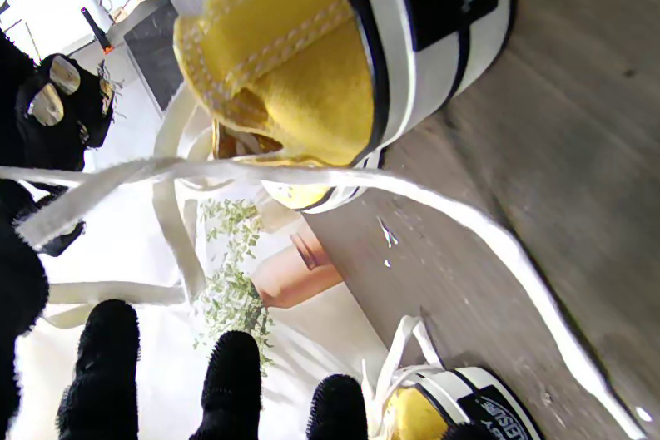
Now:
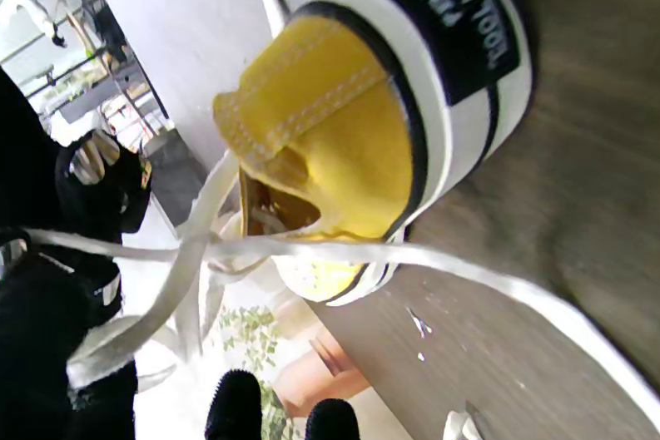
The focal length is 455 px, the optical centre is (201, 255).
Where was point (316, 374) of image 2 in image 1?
[293, 268]
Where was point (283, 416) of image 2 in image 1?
[258, 305]
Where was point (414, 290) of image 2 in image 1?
[385, 204]
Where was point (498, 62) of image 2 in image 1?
[473, 5]
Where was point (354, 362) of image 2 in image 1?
[330, 257]
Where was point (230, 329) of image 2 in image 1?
[213, 221]
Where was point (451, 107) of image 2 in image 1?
[417, 52]
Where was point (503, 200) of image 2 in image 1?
[469, 135]
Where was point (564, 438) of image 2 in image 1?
[493, 348]
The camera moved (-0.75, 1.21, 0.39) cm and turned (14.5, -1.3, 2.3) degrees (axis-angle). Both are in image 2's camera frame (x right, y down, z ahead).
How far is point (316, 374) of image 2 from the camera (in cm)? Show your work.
In image 1: (293, 268)
Lens distortion: small
With the camera's turn undone = (293, 268) rotated by (-14.5, 1.3, -2.3) degrees = (311, 383)
Shift in y = 383 - 374 = 9 px, too small to triangulate
Estimated depth ≈ 57.5 cm
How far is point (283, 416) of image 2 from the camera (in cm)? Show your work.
In image 1: (258, 305)
Lens distortion: small
With the camera's turn undone = (258, 305) rotated by (-14.5, 1.3, -2.3) degrees = (277, 425)
Shift in y = 425 - 416 = 9 px, too small to triangulate
Estimated depth ≈ 56.6 cm
